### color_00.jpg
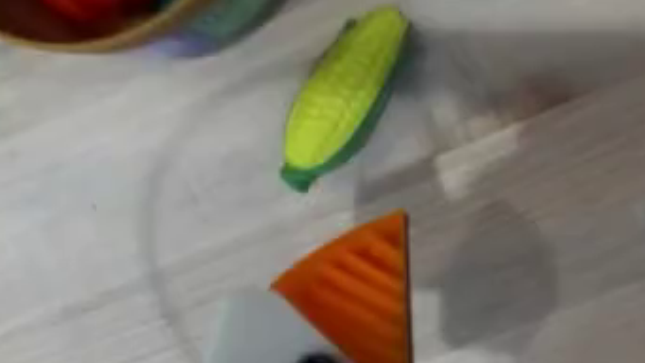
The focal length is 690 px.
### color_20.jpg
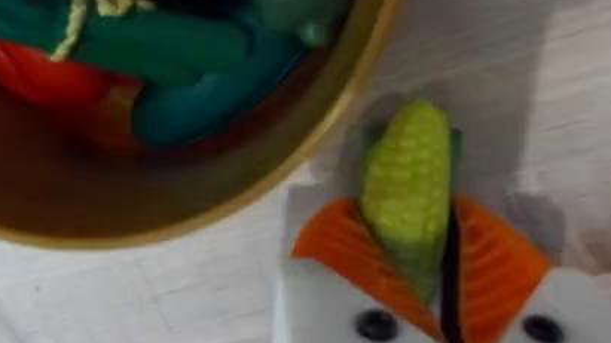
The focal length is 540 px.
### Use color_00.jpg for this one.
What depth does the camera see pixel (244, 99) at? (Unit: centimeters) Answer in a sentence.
The distance from the camera to pixel (244, 99) comes out to 34.4 cm.

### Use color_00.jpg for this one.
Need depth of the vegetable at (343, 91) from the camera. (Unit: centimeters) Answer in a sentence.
From the lens, the vegetable at (343, 91) is about 30.3 cm away.

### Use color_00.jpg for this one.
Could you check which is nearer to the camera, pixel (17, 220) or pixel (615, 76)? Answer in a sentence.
Of pixel (17, 220) and pixel (615, 76), nearest the camera position is pixel (615, 76).

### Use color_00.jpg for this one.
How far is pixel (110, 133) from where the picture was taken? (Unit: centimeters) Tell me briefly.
Pixel (110, 133) sits 36.1 cm from the camera.

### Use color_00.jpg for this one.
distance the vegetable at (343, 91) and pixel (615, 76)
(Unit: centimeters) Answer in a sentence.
Measured point to point, the vegetable at (343, 91) and pixel (615, 76) are 12.5 cm apart.

